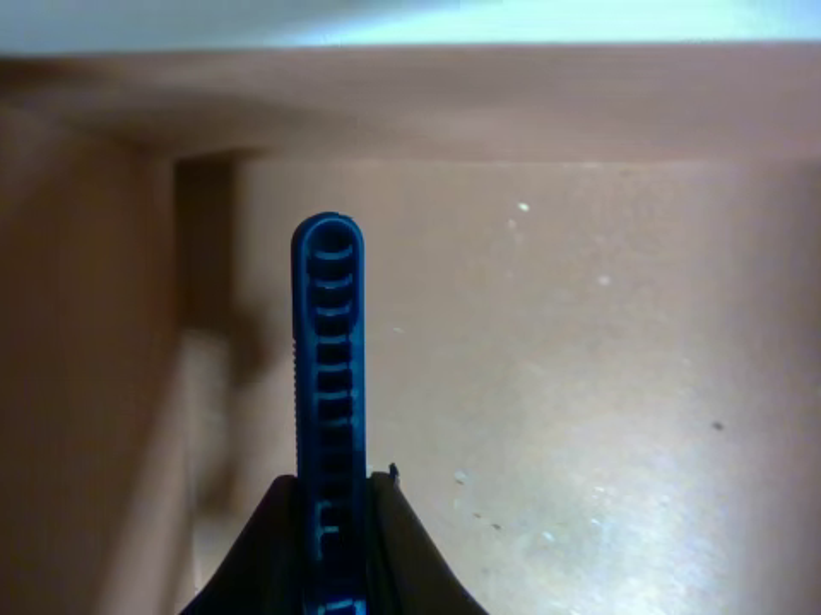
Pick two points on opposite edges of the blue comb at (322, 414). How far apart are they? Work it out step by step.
Actual size ~ 1.0 cm
Edge pixels: (296, 414), (364, 414)
Size in pixels = 364 - 296 = 68 px
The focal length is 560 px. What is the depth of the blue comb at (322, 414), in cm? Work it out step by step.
Depth = focal length * actual size / size in pixels = 560 * 1.0 / 68 = 8.2 cm
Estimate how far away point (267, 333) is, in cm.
12.9
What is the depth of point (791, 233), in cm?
11.8
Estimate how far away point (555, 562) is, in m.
0.132
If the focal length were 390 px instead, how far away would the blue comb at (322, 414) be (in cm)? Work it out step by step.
Depth = focal length * actual size / size in pixels = 390 * 1.0 / 68 = 5.7 cm
